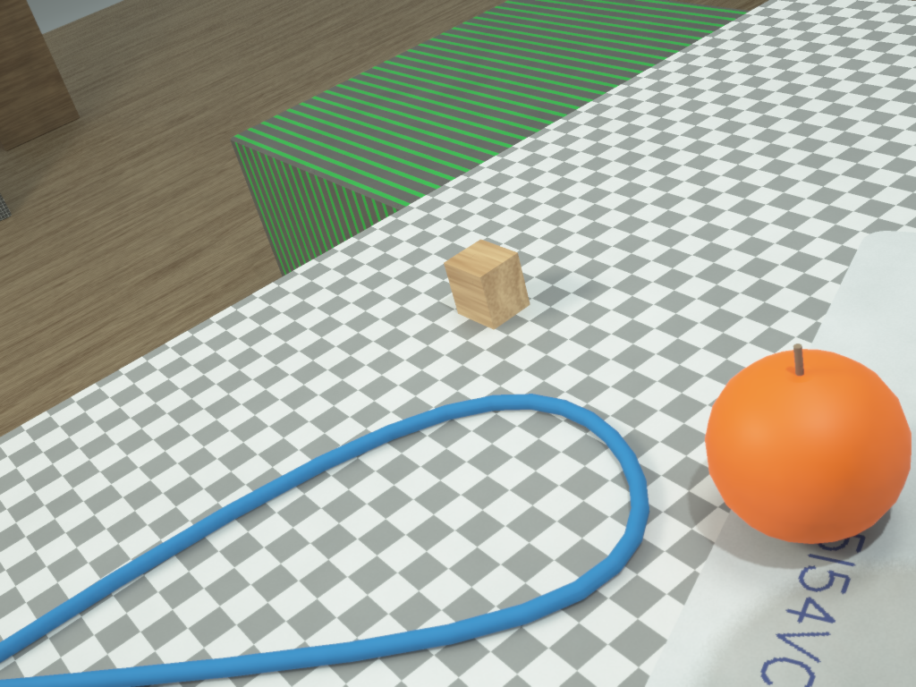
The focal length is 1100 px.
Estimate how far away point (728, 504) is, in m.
0.340
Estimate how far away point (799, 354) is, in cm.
32.1
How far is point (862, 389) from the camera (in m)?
0.320
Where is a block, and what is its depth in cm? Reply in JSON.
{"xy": [487, 284], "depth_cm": 47.7}
